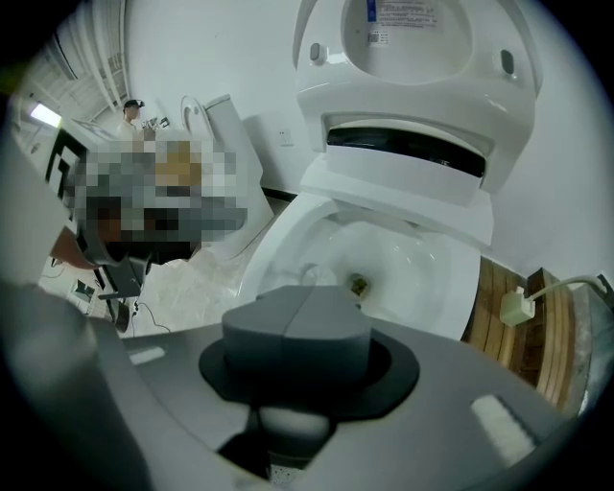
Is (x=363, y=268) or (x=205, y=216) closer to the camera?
(x=205, y=216)

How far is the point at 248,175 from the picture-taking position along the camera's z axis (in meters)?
0.66

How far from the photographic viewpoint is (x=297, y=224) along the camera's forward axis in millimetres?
296

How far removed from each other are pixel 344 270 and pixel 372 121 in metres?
0.38

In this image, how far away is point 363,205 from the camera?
0.899 feet

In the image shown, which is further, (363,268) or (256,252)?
(363,268)

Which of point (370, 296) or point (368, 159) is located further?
point (370, 296)

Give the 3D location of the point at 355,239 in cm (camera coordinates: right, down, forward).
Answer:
(12.6, -0.9, 38.7)

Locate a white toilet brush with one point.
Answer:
[307,275]

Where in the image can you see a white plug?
[517,308]

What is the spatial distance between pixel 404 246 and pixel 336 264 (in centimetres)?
18.9

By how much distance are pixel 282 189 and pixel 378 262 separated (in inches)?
30.98

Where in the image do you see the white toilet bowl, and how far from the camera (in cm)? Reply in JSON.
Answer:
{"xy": [427, 273], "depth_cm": 24.4}

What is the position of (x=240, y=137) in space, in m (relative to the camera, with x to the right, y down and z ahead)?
(-0.313, -0.474, 0.531)

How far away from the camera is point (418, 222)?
0.728 ft

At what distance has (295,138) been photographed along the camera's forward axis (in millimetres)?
557

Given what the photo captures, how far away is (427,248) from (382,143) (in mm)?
224

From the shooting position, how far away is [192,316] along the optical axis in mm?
668

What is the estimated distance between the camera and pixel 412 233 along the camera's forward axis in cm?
28.6

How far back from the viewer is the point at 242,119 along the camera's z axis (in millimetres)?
593
